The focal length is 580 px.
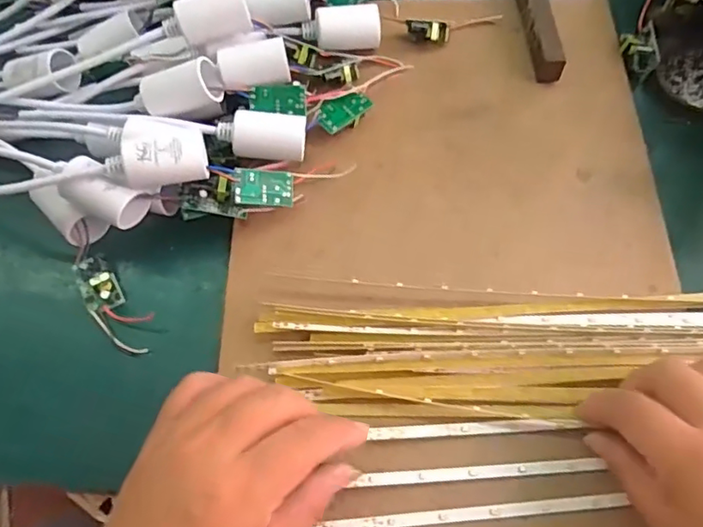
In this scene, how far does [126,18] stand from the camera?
0.394m

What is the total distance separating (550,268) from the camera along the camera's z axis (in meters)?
0.335

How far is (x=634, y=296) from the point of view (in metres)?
0.330

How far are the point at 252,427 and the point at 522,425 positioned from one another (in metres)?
0.147

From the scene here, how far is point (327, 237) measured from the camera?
0.353m

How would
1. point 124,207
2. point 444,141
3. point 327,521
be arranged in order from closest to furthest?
point 327,521 < point 124,207 < point 444,141

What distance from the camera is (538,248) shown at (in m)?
0.342

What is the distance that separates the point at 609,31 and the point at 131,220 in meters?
0.350

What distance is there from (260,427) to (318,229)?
5.65 inches

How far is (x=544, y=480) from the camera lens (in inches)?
11.62

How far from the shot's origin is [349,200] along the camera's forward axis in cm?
36.4

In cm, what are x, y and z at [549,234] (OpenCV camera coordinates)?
(11.8, -1.7, 34.7)

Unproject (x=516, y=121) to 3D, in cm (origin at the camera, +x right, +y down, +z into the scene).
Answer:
(10.8, -9.3, 38.3)

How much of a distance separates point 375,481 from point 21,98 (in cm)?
32.0

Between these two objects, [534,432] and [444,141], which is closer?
[534,432]

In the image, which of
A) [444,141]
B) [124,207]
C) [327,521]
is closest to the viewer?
[327,521]

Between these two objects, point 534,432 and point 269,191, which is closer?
point 534,432

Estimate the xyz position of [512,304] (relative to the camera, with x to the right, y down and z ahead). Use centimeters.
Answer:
(9.0, 2.3, 32.6)

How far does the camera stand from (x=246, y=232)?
359mm

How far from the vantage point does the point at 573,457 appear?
0.301 metres

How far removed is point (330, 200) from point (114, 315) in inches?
5.73

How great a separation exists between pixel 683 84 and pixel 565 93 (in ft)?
0.267

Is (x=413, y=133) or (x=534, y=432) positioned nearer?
(x=534, y=432)
